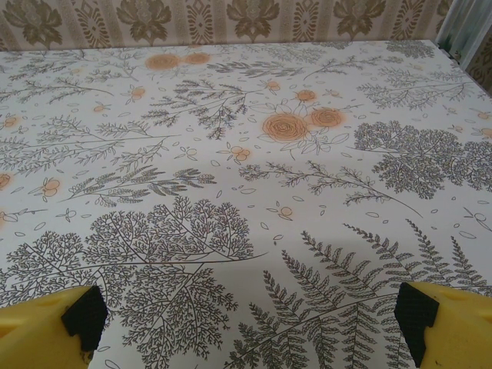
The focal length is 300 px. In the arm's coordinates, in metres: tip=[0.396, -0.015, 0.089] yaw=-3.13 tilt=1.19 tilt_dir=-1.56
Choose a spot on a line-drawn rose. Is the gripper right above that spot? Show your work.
Line-drawn rose: at (284, 127)
Going straight down, the gripper lands at: (253, 359)
Gap right in the picture ≈ 0.032 m
Gap up in the picture ≈ 0.184 m
Picture right, in the arm's axes = (cos(yaw), sin(yaw)) = (cos(-3.13), sin(-3.13)) = (-1.000, -0.012)
Picture up, in the arm's axes = (-sin(yaw), cos(yaw)) = (0.012, -1.000)
Move = gap right × picture right + gap up × picture up = 0.032 × (-1.000, -0.012) + 0.184 × (0.012, -1.000) = (-0.030, -0.184) m
Target = tip + move = (0.396, -0.015) + (-0.030, -0.184) = (0.366, -0.199) m
Distance to move = √((-0.030)² + (-0.184)²) = 0.186 m
Lined up (within 0.02 m)? 0.186 ≥ 0.02, so no
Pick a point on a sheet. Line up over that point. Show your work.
Sheet: at (248, 195)
Going straight down, the gripper lands at: (253, 359)
Gap right in the picture ≈ -0.001 m
Gap up in the picture ≈ 0.105 m
Picture right, in the arm's axes = (cos(yaw), sin(yaw)) = (cos(-3.13), sin(-3.13)) = (-1.000, -0.012)
Picture up, in the arm's axes = (-sin(yaw), cos(yaw)) = (0.012, -1.000)
Move = gap right × picture right + gap up × picture up = -0.001 × (-1.000, -0.012) + 0.105 × (0.012, -1.000) = (0.002, -0.105) m
Target = tip + move = (0.396, -0.015) + (0.002, -0.105) = (0.398, -0.120) m
Distance to move = √(0.002² + (-0.105)²) = 0.105 m
Already lined up (within 0.02 m)? 0.105 ≥ 0.02, so no
